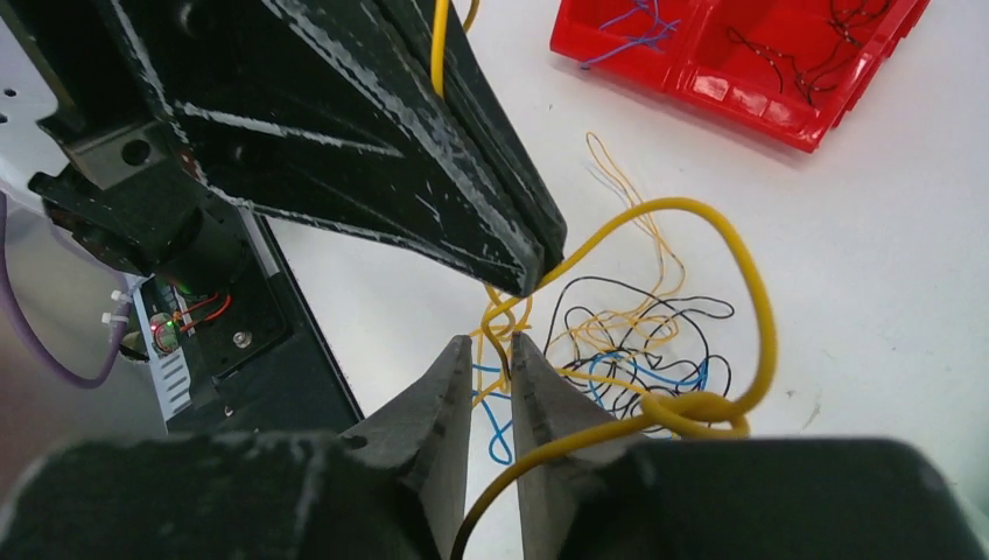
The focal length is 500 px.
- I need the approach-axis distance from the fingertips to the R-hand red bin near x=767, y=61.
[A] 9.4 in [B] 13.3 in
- B
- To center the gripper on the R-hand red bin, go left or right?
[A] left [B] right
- B
